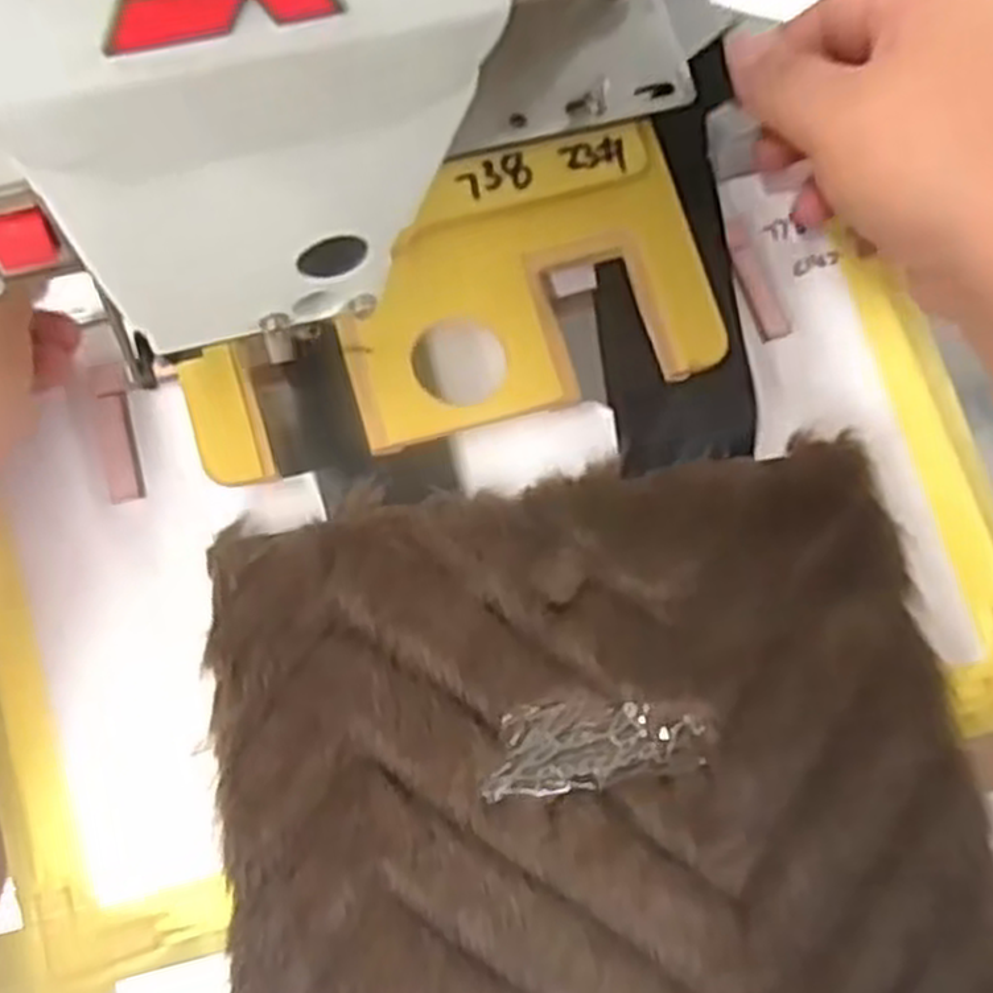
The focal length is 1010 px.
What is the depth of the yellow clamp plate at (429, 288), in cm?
34.1
